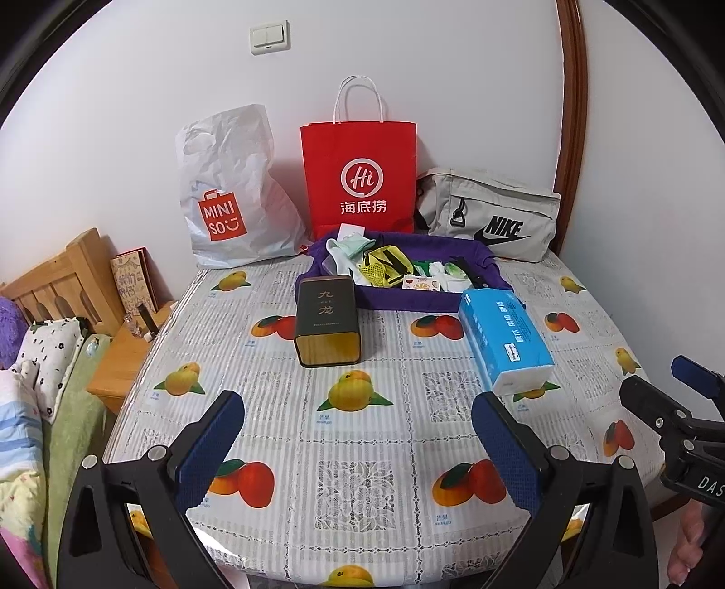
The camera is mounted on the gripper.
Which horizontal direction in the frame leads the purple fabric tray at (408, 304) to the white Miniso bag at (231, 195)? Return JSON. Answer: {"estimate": "left"}
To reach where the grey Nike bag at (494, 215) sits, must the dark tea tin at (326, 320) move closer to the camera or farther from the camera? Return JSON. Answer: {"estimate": "farther"}
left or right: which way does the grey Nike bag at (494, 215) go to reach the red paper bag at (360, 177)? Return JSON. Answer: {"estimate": "left"}
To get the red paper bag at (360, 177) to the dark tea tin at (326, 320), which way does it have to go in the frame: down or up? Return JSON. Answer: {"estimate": "down"}
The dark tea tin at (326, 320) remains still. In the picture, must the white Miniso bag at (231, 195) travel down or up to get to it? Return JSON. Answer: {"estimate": "down"}
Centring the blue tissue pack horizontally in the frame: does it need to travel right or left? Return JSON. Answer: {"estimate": "left"}
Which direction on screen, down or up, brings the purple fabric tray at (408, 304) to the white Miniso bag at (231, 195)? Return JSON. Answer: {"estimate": "up"}
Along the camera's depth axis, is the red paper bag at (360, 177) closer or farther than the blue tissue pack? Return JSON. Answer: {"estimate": "farther"}
